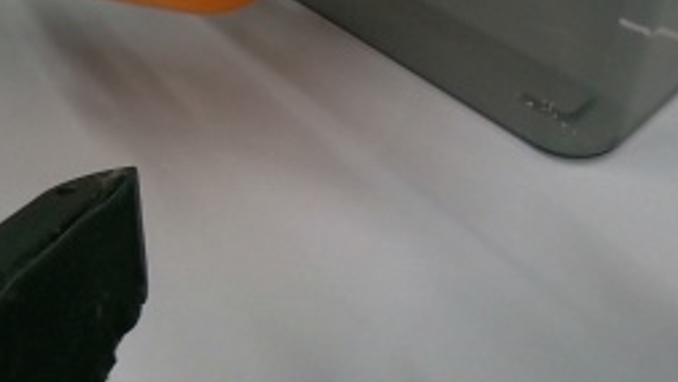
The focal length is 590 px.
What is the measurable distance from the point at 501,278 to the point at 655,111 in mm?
92

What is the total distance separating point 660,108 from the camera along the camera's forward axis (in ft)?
0.685

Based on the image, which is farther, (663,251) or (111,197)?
(663,251)

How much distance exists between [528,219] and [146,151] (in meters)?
0.144

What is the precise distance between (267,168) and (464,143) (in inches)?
2.85

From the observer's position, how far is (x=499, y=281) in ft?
0.572

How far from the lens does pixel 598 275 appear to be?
0.171 meters

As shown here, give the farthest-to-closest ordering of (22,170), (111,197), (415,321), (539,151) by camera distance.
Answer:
(22,170) > (539,151) > (415,321) > (111,197)

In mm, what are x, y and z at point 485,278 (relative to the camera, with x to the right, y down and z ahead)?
(44, 26, 175)

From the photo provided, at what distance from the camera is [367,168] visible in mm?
210

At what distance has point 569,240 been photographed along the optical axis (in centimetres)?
17.9

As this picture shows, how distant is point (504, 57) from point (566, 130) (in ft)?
0.106

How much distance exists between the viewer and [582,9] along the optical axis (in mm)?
160

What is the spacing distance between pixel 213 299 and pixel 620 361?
0.382 feet

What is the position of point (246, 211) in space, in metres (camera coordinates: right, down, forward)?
(-0.031, 0.007, 0.204)

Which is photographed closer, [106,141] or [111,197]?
[111,197]

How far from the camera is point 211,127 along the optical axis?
0.235 m

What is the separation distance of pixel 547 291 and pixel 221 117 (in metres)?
0.141

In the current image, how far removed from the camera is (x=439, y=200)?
0.644 feet

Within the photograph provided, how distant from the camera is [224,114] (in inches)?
9.39

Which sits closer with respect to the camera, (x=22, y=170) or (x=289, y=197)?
(x=289, y=197)

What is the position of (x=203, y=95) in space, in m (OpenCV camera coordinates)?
(-0.057, -0.041, 0.248)

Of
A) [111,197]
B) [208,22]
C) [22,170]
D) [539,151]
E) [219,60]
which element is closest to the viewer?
[111,197]
